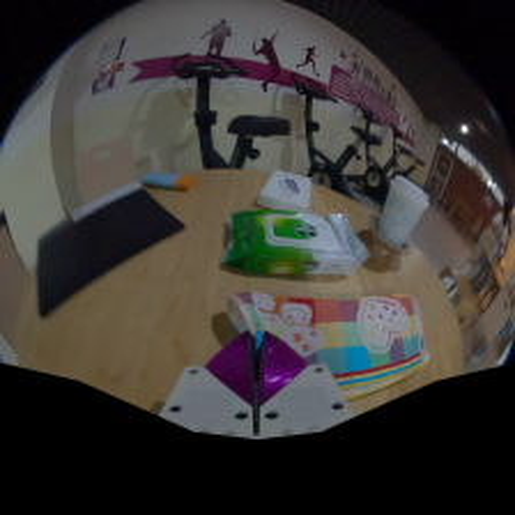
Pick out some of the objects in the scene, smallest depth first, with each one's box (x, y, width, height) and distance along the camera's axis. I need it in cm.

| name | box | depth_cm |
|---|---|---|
| white paper cup | [379, 177, 51, 69] | 26.9 |
| green wet wipes pack | [223, 209, 145, 65] | 27.8 |
| blue and orange tube | [140, 172, 55, 19] | 42.5 |
| white small box | [258, 170, 52, 42] | 42.7 |
| black exercise bike | [290, 74, 92, 126] | 168.1 |
| black exercise bike | [347, 124, 76, 81] | 245.9 |

